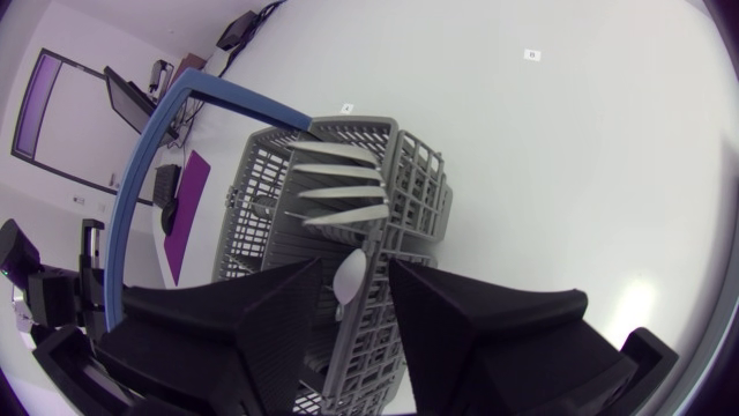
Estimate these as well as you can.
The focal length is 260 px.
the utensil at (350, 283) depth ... 117 millimeters
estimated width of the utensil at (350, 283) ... 13 millimeters
